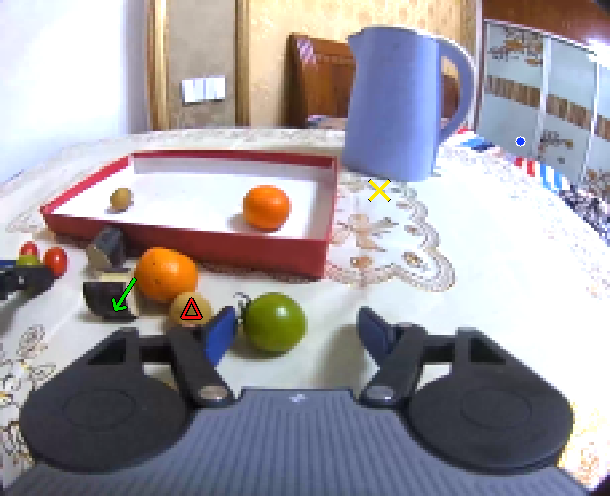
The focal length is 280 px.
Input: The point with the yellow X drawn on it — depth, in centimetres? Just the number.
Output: 34.8
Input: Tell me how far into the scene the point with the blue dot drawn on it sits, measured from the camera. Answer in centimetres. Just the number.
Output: 235.1
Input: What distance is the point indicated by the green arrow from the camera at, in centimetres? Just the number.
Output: 15.1
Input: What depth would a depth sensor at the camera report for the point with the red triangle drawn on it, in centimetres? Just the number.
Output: 15.1
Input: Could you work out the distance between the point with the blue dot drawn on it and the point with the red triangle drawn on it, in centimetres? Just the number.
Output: 362.7
